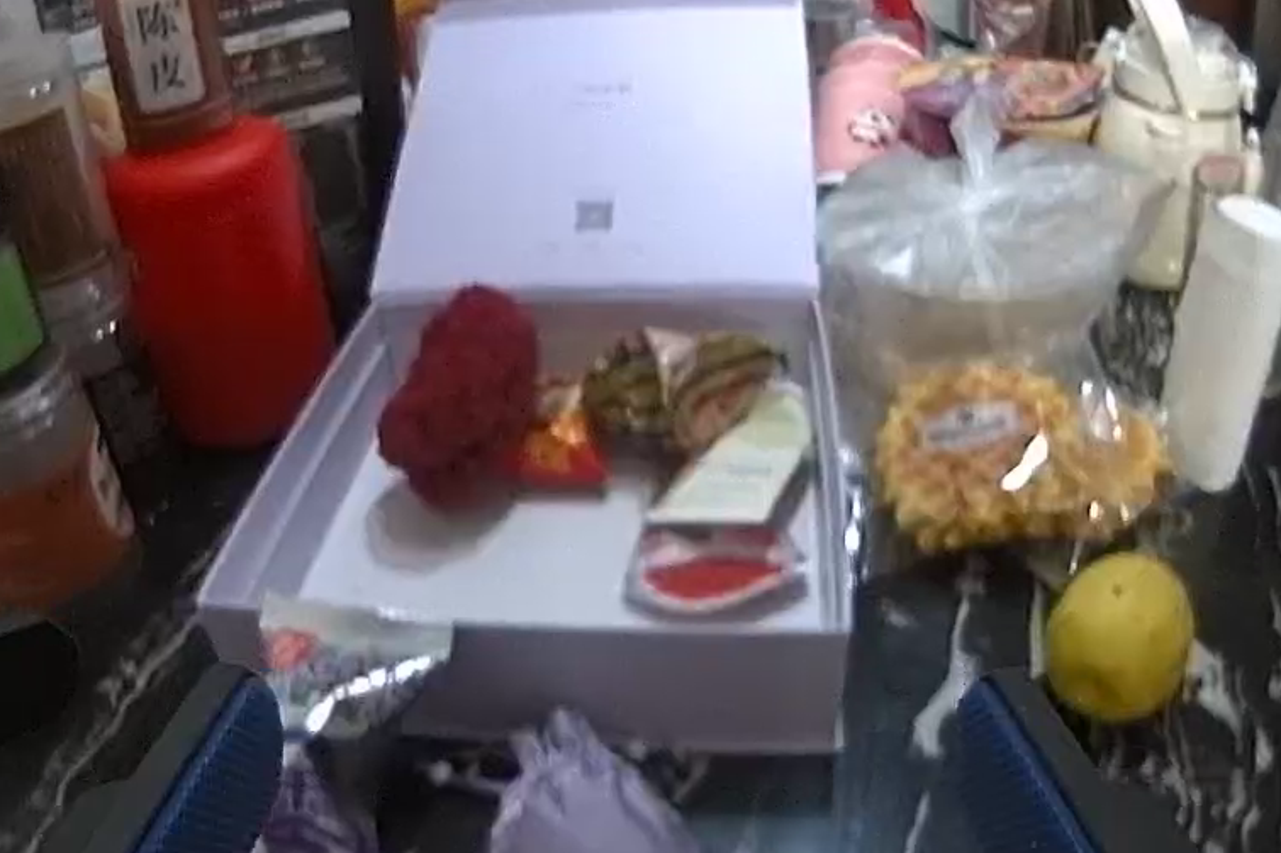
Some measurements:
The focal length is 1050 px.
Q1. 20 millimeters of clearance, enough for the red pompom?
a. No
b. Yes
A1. a

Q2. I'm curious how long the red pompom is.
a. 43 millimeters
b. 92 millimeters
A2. b

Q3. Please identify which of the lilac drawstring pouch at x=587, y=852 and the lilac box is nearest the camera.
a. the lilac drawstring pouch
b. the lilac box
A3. a

